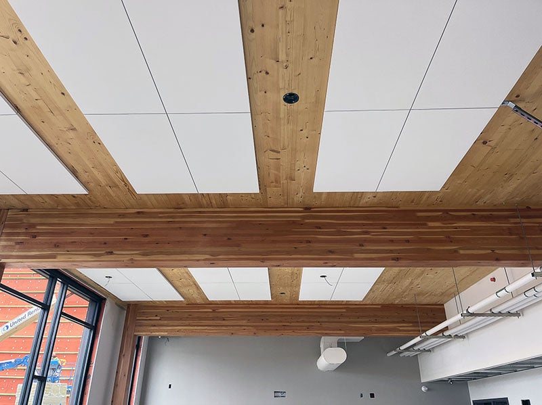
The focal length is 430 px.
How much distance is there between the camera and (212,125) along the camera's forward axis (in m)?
2.81

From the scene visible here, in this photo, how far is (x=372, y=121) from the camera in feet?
9.01

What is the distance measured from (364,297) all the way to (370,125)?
472 centimetres

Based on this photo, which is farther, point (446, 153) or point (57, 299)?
point (57, 299)

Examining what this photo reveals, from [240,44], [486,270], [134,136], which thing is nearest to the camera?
[240,44]

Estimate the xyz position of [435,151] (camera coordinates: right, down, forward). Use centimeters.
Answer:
(118, -36, 306)

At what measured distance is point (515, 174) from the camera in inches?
134

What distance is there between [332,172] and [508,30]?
155 cm

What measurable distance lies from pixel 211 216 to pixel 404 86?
2.19 meters

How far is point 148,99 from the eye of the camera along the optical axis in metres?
2.59

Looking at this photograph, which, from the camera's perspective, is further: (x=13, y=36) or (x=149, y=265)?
(x=149, y=265)

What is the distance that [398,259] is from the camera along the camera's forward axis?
12.4 ft

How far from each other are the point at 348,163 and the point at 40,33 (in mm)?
2109

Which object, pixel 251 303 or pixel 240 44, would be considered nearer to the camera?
pixel 240 44

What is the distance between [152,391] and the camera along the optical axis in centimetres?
864

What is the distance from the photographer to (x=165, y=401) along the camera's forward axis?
8547 mm

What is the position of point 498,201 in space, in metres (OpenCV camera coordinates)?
(2.06, -0.01, 3.85)

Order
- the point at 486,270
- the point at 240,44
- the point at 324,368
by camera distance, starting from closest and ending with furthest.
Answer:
the point at 240,44, the point at 486,270, the point at 324,368

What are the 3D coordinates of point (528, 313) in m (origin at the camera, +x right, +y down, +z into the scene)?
(3.01, 1.30, 5.00)

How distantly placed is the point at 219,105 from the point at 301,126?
59 cm

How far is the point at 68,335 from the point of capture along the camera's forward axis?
244 inches

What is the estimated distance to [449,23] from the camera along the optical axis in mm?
2049

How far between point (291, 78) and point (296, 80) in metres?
0.03
